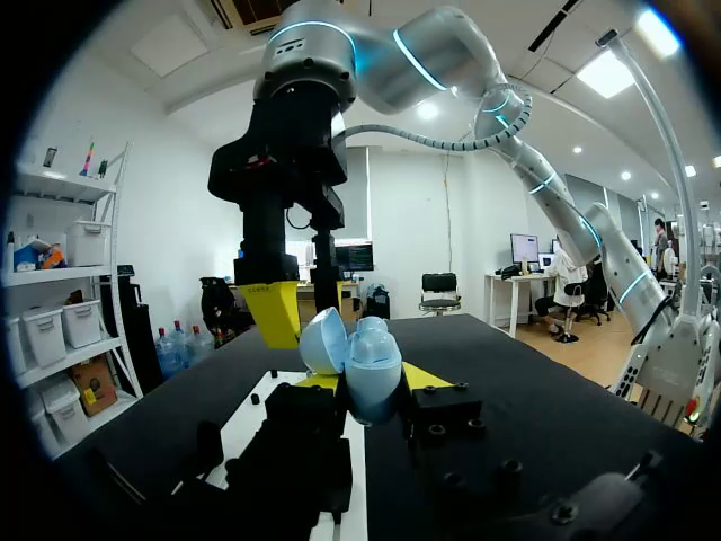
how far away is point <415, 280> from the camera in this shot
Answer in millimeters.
~2916 mm.

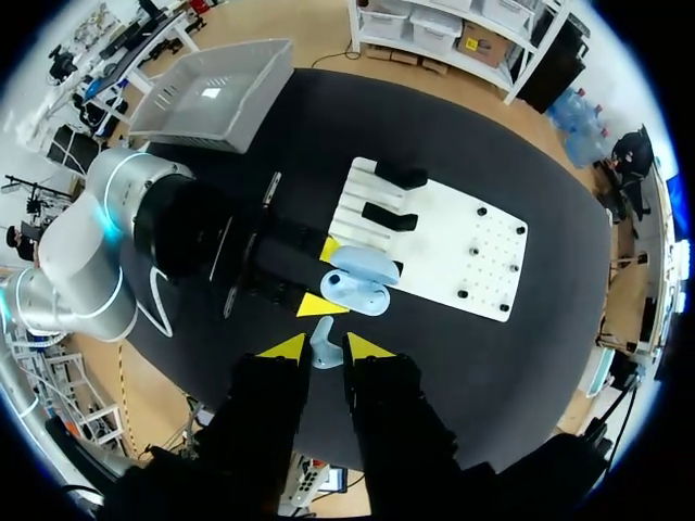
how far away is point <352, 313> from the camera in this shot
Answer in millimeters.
~296 mm.

